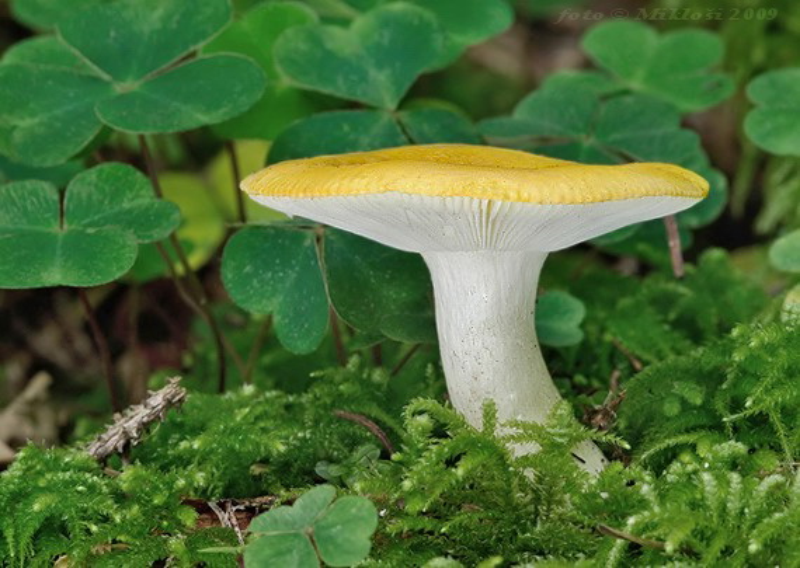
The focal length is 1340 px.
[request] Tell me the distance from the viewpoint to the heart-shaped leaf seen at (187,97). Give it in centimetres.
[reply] 18.9 cm
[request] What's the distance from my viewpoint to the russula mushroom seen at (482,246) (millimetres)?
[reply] 165 mm
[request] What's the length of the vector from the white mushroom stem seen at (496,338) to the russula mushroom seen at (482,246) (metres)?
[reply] 0.014 m
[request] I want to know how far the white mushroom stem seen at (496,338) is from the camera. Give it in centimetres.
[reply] 17.2 cm
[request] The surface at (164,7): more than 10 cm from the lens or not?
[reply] yes
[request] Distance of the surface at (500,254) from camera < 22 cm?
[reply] yes
